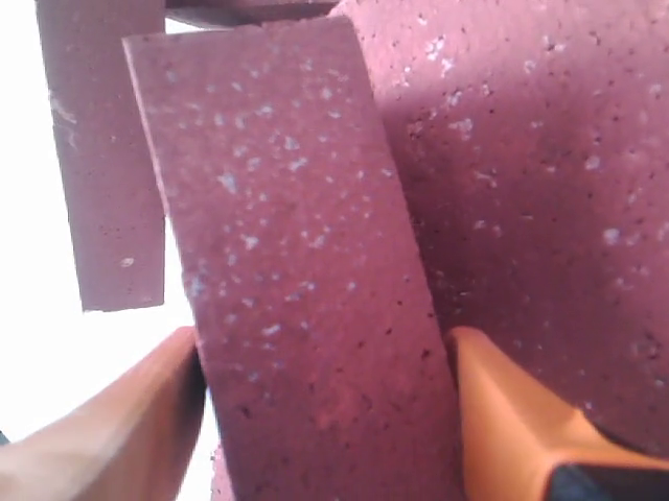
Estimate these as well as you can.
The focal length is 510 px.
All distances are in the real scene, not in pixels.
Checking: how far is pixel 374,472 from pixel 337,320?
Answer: About 3.1 cm
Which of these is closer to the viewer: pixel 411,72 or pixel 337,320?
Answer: Pixel 337,320
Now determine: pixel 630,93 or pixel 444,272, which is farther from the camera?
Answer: Pixel 444,272
